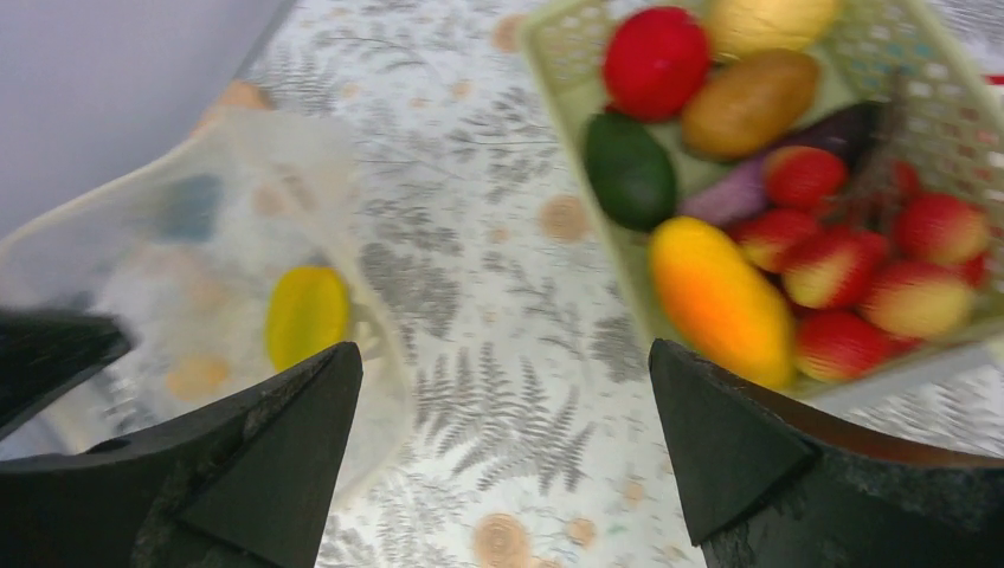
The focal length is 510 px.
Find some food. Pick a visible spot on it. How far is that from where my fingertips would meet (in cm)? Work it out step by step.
Where the fingertips would meet: pixel (504, 353), depth ≈ 14.9 cm
Food: pixel (740, 113), depth ≈ 31.2 cm
Ahead = object depth − fingertip depth = 31.2 − 14.9 = 16.3 cm
Right of the fingertips ≈ 14.4 cm
Down from the fingertips ≈ -12.7 cm
Straight-line distance = √(ahead² + right² + down²) = √(16.3² + 14.4² + (-12.7)²) = 25.2 cm
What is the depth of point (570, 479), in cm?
34.8
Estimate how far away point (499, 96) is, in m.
0.436
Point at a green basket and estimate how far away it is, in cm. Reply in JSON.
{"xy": [887, 34], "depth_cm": 30.2}
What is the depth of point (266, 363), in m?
0.429
